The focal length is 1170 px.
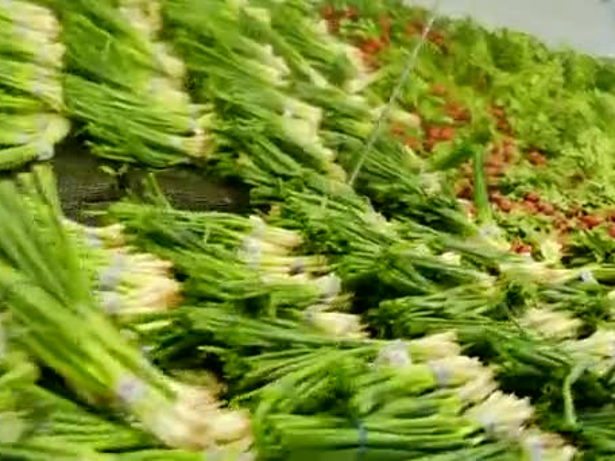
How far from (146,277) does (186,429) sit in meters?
0.41

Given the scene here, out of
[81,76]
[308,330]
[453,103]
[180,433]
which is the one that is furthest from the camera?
[453,103]

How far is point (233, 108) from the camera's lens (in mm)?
2634

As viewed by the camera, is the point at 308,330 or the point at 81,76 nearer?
the point at 308,330

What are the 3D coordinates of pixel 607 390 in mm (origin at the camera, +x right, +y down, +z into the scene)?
(548, 292, 2141)

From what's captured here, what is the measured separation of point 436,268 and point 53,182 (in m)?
0.75

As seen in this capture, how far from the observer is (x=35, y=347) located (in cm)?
167

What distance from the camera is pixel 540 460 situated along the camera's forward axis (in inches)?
78.0

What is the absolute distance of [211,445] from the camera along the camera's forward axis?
1687 millimetres

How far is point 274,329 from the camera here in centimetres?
192

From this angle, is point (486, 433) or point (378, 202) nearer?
point (486, 433)

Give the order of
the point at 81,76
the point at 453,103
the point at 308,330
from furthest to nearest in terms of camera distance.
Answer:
the point at 453,103 > the point at 81,76 > the point at 308,330

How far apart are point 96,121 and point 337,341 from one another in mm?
792

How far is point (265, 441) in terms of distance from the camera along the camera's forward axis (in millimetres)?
1682

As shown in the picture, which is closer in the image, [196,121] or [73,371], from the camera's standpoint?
[73,371]

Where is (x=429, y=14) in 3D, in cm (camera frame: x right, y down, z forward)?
(36, -64, 346)

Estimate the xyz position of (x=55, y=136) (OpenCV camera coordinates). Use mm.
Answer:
(-515, -192, 2407)

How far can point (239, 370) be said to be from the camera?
1.84 metres

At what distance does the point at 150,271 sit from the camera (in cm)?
204

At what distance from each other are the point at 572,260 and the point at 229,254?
102 centimetres

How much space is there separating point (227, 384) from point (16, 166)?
0.72 m

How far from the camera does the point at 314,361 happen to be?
6.11 ft

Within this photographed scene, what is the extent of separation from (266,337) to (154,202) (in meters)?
0.52
